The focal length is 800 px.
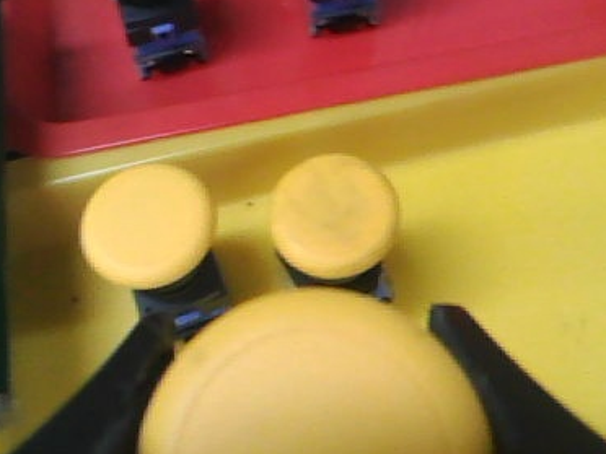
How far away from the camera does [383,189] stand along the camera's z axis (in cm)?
23.2

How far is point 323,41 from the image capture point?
34.0cm

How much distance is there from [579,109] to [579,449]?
26.0 cm

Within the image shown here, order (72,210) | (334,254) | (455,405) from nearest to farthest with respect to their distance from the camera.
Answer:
(455,405)
(334,254)
(72,210)

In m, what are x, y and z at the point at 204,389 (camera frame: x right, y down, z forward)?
(-0.011, 0.017, 0.088)

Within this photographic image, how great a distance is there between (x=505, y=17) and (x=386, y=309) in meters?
0.281

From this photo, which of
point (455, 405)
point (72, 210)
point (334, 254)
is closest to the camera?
point (455, 405)

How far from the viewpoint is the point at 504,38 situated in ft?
1.115

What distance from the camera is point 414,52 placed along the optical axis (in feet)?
1.107

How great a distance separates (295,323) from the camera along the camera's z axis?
0.297 feet

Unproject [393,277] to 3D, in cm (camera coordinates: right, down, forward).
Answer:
(3.4, 1.9, 30.1)

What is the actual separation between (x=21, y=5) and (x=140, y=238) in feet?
0.495

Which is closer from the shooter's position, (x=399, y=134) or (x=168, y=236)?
(x=168, y=236)

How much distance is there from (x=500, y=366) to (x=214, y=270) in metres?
0.173

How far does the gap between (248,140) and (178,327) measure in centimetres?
7.2

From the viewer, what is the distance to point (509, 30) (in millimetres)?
341

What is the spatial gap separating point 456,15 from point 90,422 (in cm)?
29.5

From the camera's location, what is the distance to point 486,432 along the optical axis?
88mm

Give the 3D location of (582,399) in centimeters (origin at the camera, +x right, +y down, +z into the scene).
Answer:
(9.6, 5.9, 28.4)

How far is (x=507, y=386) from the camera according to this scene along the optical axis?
0.093 meters

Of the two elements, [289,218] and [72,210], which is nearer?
[289,218]

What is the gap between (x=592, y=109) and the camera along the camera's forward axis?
0.320 metres

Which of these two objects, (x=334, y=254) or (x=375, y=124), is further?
(x=375, y=124)
